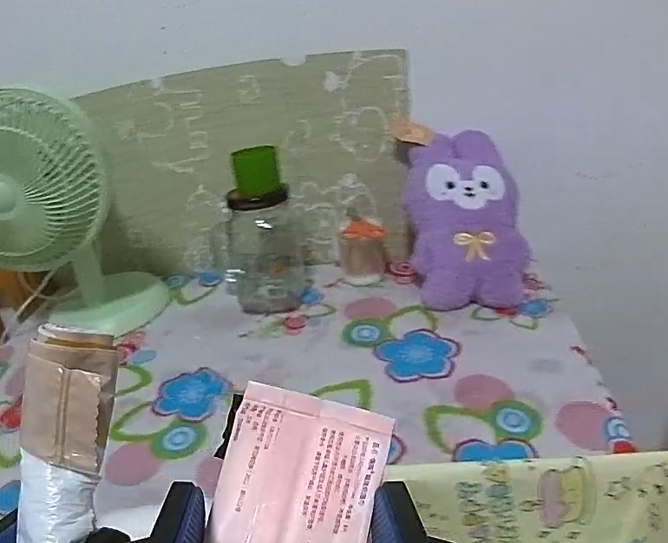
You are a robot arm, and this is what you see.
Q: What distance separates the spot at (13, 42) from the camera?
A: 622 mm.
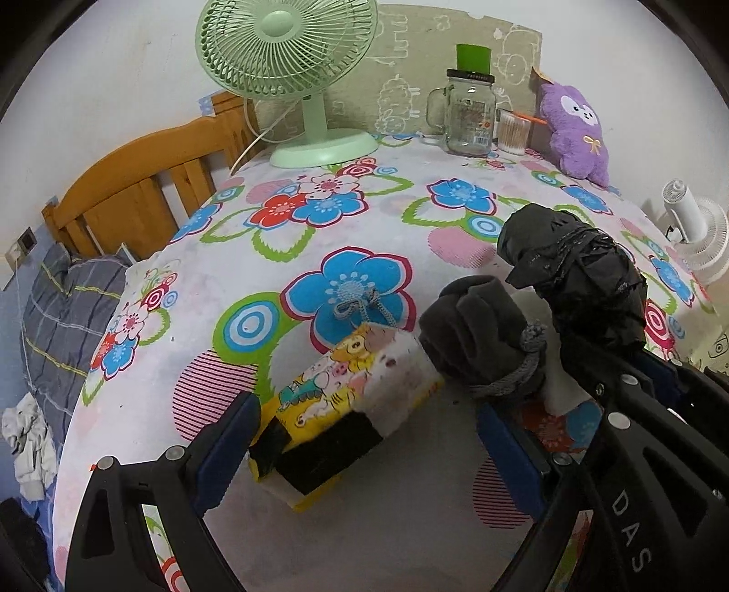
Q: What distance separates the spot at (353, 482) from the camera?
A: 106 mm.
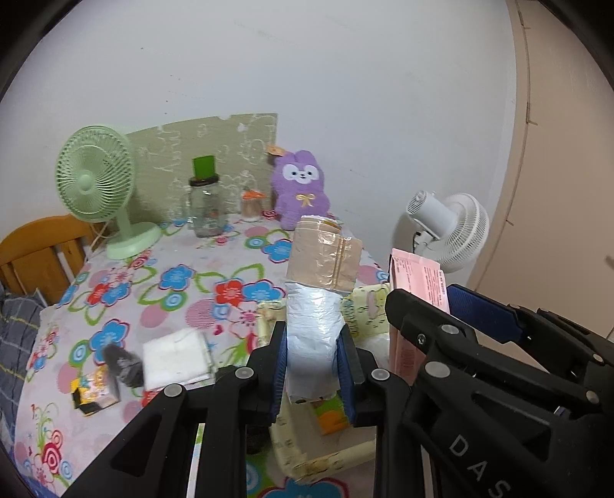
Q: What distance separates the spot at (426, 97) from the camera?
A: 567 mm.
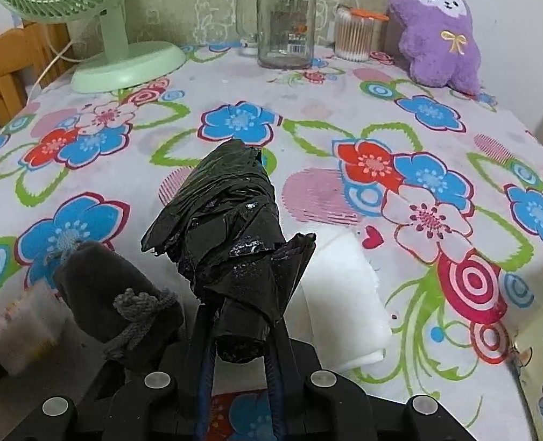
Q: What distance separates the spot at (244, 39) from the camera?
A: 499 mm.
